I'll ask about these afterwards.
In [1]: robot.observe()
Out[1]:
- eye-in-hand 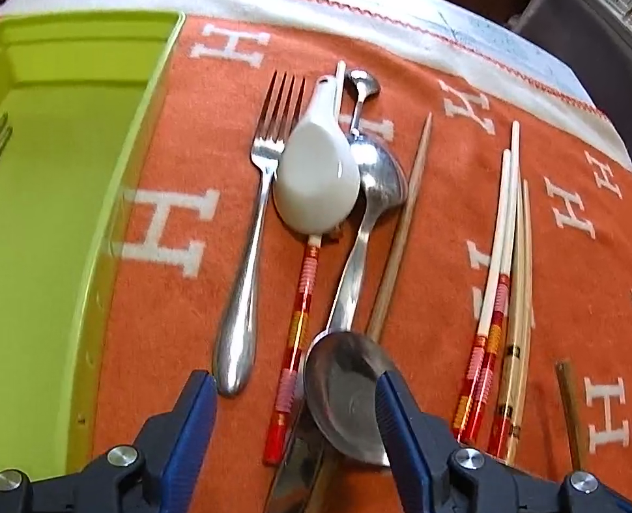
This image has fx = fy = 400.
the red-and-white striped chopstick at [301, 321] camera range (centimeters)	16
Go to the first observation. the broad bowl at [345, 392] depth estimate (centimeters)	14
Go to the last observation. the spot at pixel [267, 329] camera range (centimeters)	16
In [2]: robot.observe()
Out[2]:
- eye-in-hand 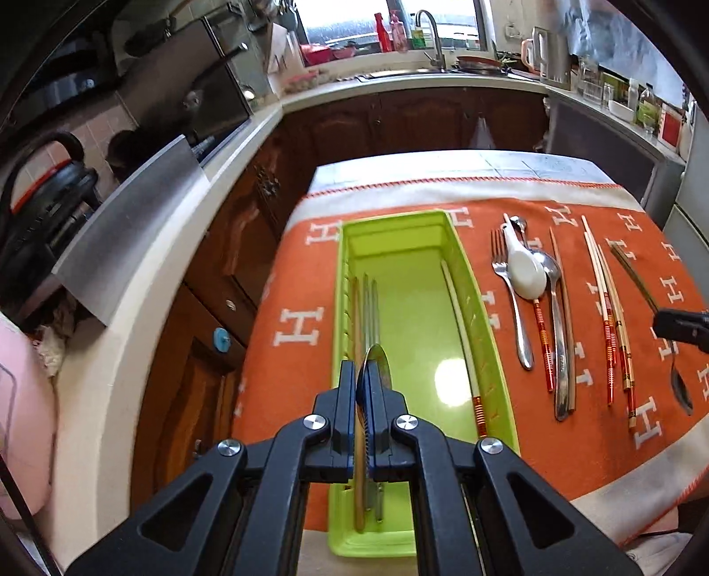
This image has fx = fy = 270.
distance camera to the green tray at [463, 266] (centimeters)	23
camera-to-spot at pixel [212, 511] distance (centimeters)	4
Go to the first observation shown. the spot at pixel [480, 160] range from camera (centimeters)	25
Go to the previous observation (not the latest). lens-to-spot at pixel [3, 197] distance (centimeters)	15
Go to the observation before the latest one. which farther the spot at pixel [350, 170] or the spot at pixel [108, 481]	spot at pixel [350, 170]
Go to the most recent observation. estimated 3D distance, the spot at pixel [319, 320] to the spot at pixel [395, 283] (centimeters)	9
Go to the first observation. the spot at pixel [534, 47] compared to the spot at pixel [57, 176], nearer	spot at pixel [57, 176]
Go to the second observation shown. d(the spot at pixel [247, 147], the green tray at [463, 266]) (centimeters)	51
